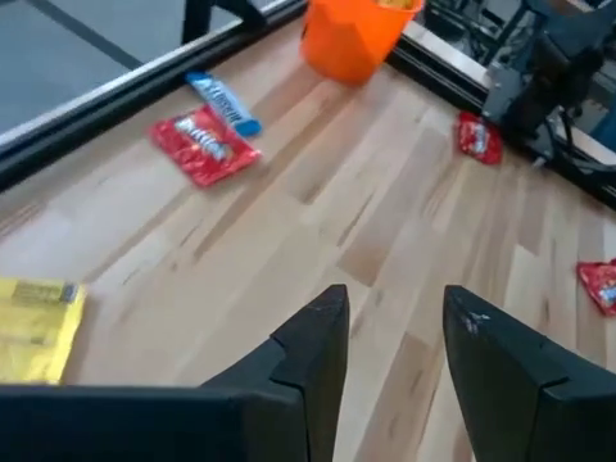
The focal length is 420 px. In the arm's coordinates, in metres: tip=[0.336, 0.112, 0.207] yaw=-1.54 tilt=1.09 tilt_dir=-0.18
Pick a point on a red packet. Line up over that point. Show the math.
Red packet: pixel (200, 143)
Where the gripper would land: below the image
Gap right in the image: about -0.098 m
Gap up in the image: about 0.261 m
Image right, in the arm's axes = (cos(yaw), sin(yaw)) = (cos(-1.54), sin(-1.54)) = (0.031, -1.000)
Image up, in the arm's axes = (-sin(yaw), cos(yaw)) = (1.000, 0.031)
Move = gap right * image right + gap up * image up = -0.098 * (0.031, -1.000) + 0.261 * (1.000, 0.031) = (0.258, 0.106) m
Target = tip + move = (0.336, 0.112) + (0.258, 0.106) = (0.594, 0.218) m
Length of the move = sqrt(0.258^2 + 0.106^2) = 0.279 m
Already lined up (within 0.02 m)? 0.279 >= 0.02, so no
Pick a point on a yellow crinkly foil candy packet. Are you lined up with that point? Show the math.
Yellow crinkly foil candy packet: pixel (16, 316)
Where the gripper would land: below the image
Gap right in the image: about -0.161 m
Gap up in the image: about 0.069 m
Image right, in the arm's axes = (cos(yaw), sin(yaw)) = (cos(-1.54), sin(-1.54)) = (0.031, -1.000)
Image up, in the arm's axes = (-sin(yaw), cos(yaw)) = (1.000, 0.031)
Move = gap right * image right + gap up * image up = -0.161 * (0.031, -1.000) + 0.069 * (1.000, 0.031) = (0.064, 0.163) m
Target = tip + move = (0.336, 0.112) + (0.064, 0.163) = (0.400, 0.275) m
Length of the move = sqrt(0.064^2 + 0.163^2) = 0.175 m
Lined up (within 0.02 m)? 0.175 >= 0.02, so no
